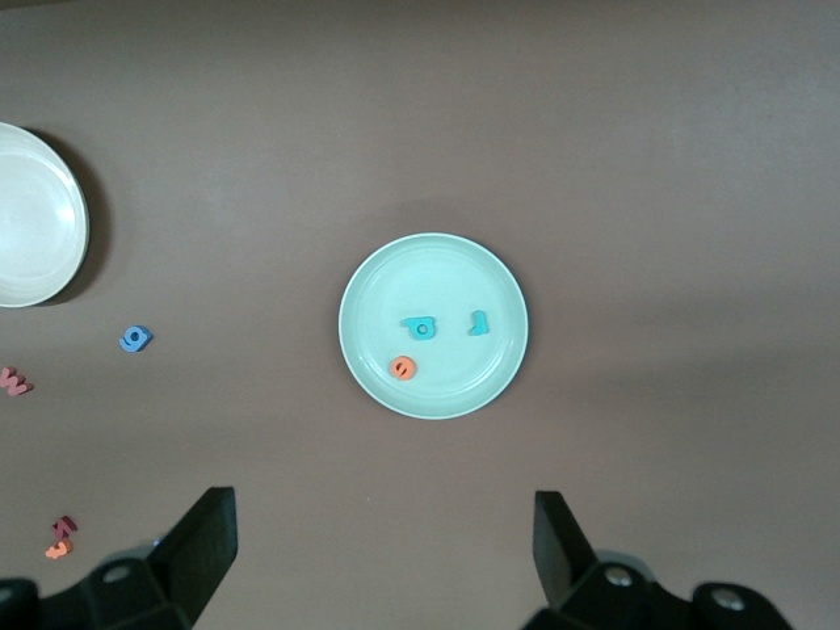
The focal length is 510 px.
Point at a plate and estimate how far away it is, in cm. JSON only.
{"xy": [433, 315], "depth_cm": 55.1}
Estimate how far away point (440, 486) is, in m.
0.591
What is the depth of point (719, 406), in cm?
54.8
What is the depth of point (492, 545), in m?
0.599
